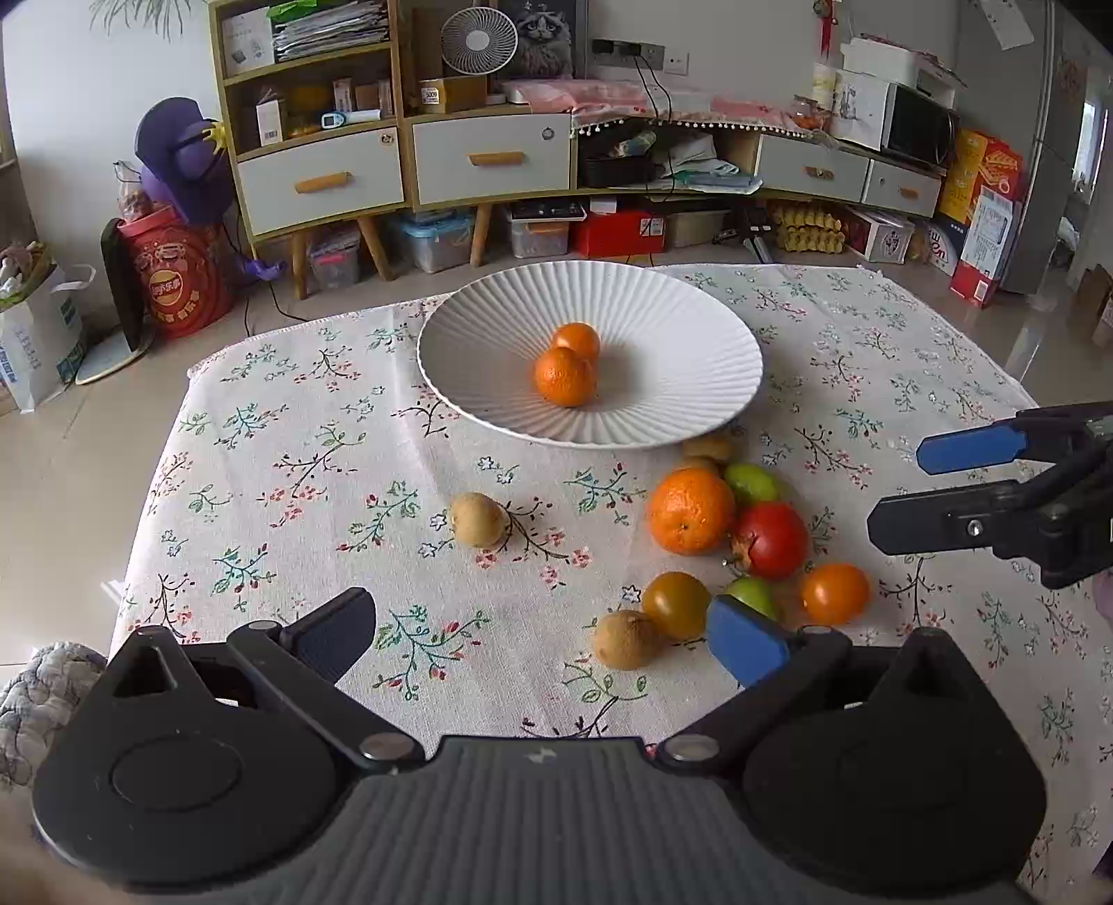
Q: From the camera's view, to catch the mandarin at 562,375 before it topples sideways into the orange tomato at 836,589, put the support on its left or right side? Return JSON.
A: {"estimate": "right"}
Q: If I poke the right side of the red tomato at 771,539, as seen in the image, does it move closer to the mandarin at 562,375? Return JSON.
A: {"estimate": "yes"}
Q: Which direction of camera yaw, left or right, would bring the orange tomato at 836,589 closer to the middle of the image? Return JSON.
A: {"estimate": "right"}
